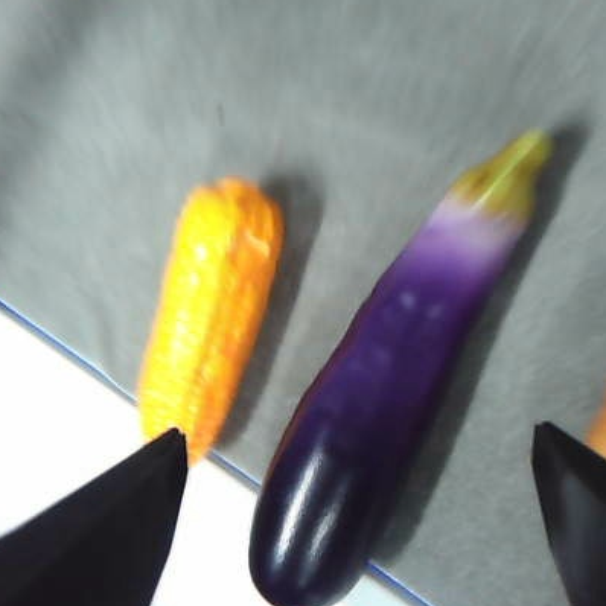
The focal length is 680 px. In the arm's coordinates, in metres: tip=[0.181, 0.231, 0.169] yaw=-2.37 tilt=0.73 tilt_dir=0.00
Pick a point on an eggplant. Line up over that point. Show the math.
Eggplant: at (384, 375)
Spot straight below the gripper: (581, 408)
Offset right in the picture ≈ -0.060 m
Offset up in the picture ≈ 0.010 m
Picture right, in the arm's axes = (cos(yaw), sin(yaw)) = (cos(-2.37), sin(-2.37)) = (-0.717, -0.697)
Picture up, in the arm's axes = (-sin(yaw), cos(yaw)) = (0.697, -0.717)
Move = offset right × picture right + offset up × picture up = -0.060 × (-0.717, -0.697) + 0.010 × (0.697, -0.717) = (0.050, 0.035) m
New position = tip + move = (0.181, 0.231) + (0.050, 0.035) = (0.231, 0.266) m
Length of the move = √(0.050² + 0.035²) = 0.061 m
Lined up before the move (within 0.02 m)? 0.061 ≥ 0.02, so no
